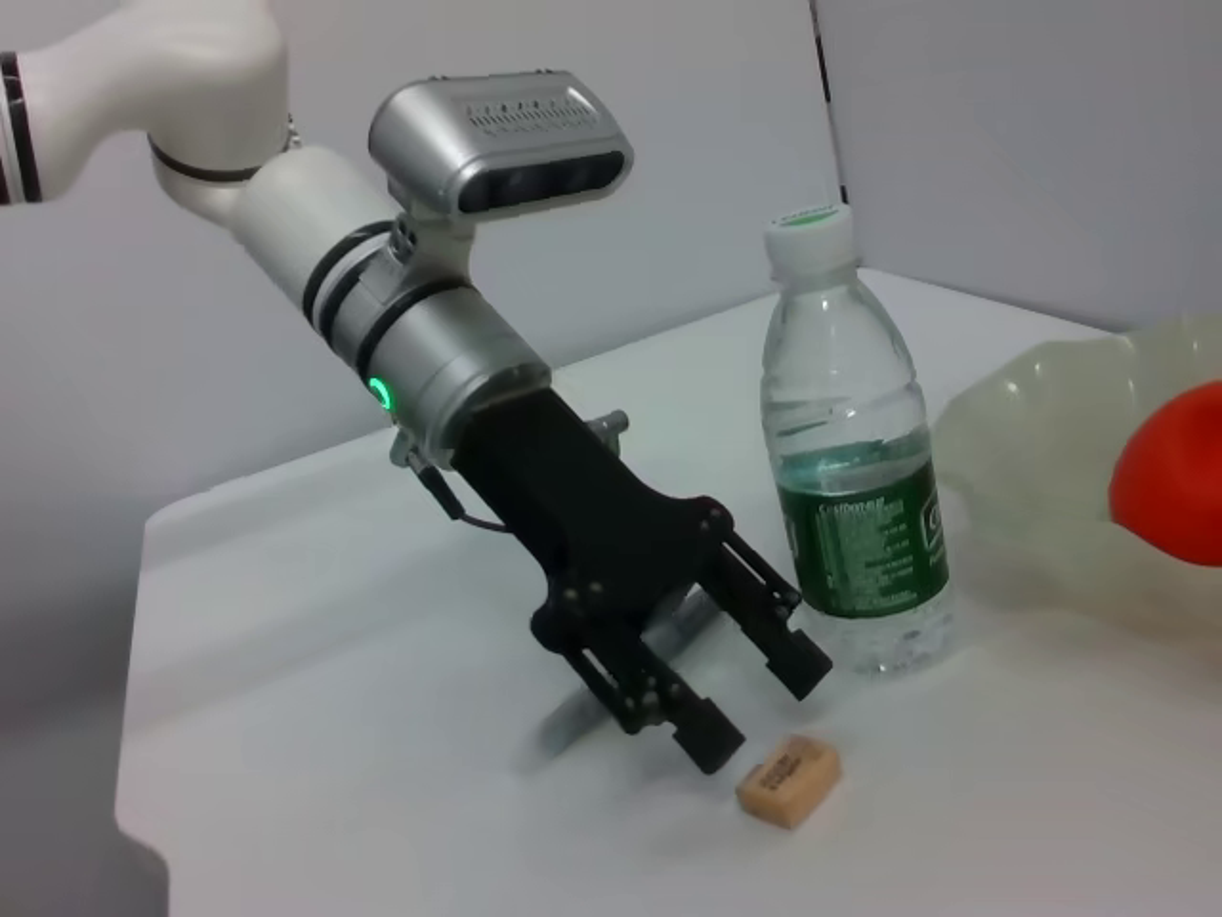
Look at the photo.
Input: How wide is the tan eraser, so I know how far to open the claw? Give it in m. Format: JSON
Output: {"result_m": 0.022}
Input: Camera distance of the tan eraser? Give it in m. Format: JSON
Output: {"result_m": 0.390}
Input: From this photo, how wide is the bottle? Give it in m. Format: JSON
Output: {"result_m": 0.057}
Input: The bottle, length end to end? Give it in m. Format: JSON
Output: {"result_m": 0.181}
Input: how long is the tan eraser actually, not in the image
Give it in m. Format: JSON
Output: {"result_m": 0.035}
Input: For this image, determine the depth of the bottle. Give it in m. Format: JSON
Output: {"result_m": 0.413}
